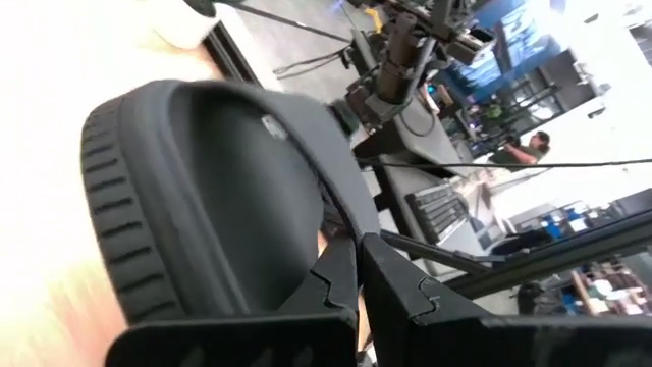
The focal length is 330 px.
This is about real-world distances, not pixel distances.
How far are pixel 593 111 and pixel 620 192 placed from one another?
1.027 m

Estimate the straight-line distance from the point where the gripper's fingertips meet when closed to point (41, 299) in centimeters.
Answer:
31.2

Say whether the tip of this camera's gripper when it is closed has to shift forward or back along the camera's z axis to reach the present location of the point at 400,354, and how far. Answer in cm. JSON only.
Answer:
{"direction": "back", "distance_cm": 4.3}

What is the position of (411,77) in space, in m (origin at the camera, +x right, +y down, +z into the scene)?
(0.111, -0.146, 0.443)

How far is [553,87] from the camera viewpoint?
13.967 feet

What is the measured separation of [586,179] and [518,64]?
12.365 feet

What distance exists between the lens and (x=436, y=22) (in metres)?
0.378

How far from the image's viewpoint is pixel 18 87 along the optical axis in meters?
0.339

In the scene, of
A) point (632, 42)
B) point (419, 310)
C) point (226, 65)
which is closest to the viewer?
point (419, 310)

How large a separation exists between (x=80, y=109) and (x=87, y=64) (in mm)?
75

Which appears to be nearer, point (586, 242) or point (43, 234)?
point (43, 234)

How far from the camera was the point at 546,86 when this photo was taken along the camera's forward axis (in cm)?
428.3

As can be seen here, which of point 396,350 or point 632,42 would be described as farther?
point 632,42

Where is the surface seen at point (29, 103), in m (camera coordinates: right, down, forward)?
(-0.312, -0.086, 0.339)

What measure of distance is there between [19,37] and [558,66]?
5.270 meters

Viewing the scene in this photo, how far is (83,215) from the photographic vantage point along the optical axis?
12.95 inches

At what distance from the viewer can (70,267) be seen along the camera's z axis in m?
0.301

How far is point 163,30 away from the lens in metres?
0.536

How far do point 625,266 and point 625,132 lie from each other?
5.227ft

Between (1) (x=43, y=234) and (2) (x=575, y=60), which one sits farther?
(2) (x=575, y=60)

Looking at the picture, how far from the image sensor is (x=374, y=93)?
49.0 centimetres

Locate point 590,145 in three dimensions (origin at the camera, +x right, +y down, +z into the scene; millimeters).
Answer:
(3294, -517, 4092)

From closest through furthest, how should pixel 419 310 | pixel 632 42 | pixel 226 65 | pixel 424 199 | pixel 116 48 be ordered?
pixel 419 310 < pixel 116 48 < pixel 226 65 < pixel 424 199 < pixel 632 42

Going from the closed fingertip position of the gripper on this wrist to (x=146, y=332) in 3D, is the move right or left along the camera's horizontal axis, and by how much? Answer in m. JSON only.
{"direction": "left", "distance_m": 0.030}

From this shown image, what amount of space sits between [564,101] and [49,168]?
5.203 m

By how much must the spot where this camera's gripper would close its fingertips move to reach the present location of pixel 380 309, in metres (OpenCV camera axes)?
(0.002, 0.011, -0.030)

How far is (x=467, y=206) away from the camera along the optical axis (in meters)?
1.320
